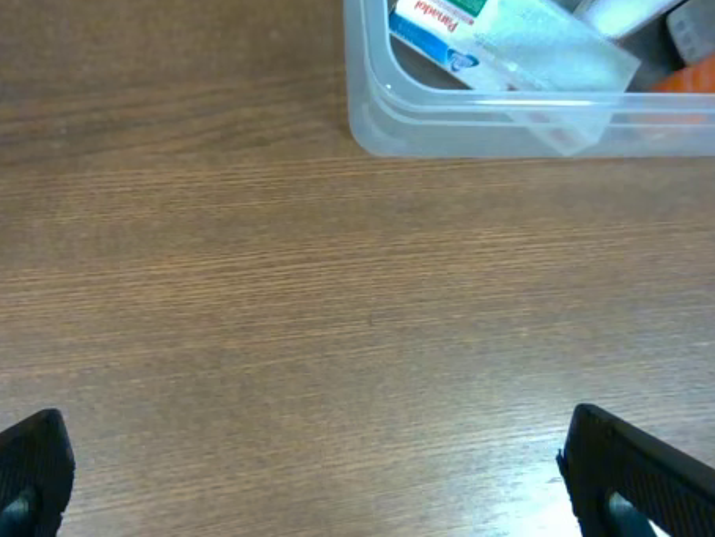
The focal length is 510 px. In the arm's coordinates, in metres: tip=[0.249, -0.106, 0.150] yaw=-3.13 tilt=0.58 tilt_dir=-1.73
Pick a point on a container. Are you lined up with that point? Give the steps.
Container: pixel (421, 117)
Where the gripper would land: (285, 357)
Gap right in the image ≈ 0.046 m
Gap up in the image ≈ 0.094 m
Image right, in the arm's axes = (cos(yaw), sin(yaw)) = (cos(-3.13), sin(-3.13)) = (-1.000, -0.012)
Image up, in the arm's axes = (-sin(yaw), cos(yaw)) = (0.012, -1.000)
Move = gap right × image right + gap up × image up = 0.046 × (-1.000, -0.012) + 0.094 × (0.012, -1.000) = (-0.045, -0.095) m
Target = tip + move = (0.249, -0.106) + (-0.045, -0.095) = (0.204, -0.201) m
Length of the move = √((-0.045)² + (-0.095)²) = 0.105 m
Lined up (within 0.02 m)? 0.105 ≥ 0.02, so no
